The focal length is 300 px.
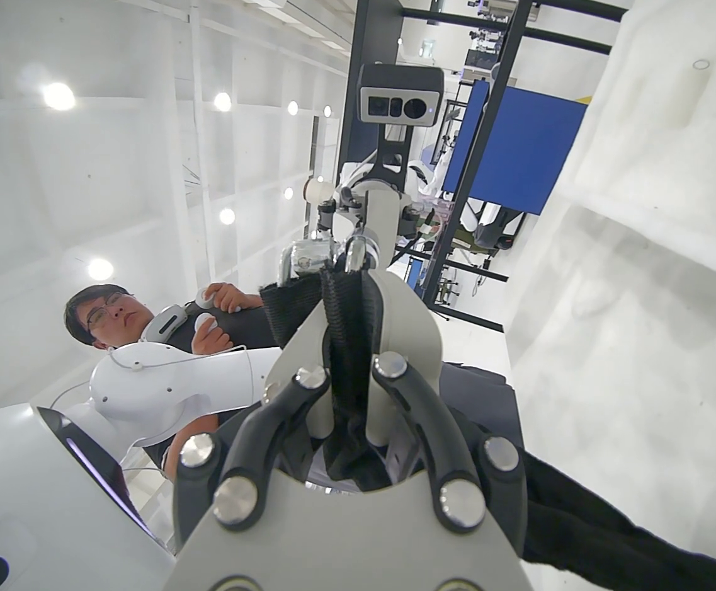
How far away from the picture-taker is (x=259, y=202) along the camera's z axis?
17.730 feet

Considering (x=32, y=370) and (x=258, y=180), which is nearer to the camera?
(x=32, y=370)

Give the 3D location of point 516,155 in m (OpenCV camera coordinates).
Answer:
(0.923, -0.825, 1.713)

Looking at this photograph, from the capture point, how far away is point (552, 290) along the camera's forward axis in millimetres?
405

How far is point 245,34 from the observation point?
167.08 inches

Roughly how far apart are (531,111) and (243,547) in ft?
6.962

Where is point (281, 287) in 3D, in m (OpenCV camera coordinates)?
(-0.033, -0.003, 0.126)

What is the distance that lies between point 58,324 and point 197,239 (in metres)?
2.005

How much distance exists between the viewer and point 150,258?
416.2 centimetres

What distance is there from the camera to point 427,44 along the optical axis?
4.644 metres

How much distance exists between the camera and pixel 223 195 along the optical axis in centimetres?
472.0

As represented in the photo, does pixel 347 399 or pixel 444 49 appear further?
pixel 444 49

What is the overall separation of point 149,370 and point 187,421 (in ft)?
0.311

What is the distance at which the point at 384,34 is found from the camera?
2.433ft

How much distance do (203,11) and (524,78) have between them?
419.0 centimetres

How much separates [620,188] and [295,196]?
645.1 cm

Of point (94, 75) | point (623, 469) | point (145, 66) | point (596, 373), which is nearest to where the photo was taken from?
point (623, 469)

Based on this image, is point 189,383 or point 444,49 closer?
point 189,383

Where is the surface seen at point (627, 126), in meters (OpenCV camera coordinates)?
(0.249, -0.157, 0.255)

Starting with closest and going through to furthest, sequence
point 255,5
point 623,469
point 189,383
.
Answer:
point 623,469
point 189,383
point 255,5

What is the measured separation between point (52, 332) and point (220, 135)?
10.980 ft

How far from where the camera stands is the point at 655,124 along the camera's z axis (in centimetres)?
21.6

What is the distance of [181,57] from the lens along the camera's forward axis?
381.8 centimetres
